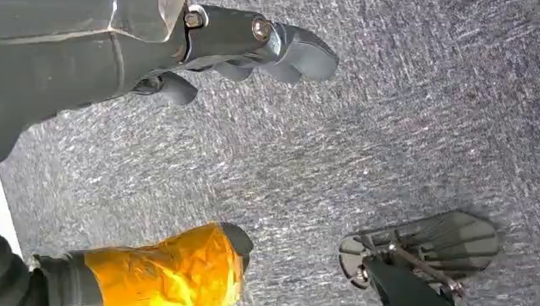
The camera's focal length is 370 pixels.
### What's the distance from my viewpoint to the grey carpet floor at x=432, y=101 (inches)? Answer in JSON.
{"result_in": 20.9}

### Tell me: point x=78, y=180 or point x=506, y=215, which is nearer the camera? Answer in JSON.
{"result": "point x=506, y=215"}

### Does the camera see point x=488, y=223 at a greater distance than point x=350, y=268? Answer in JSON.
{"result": false}

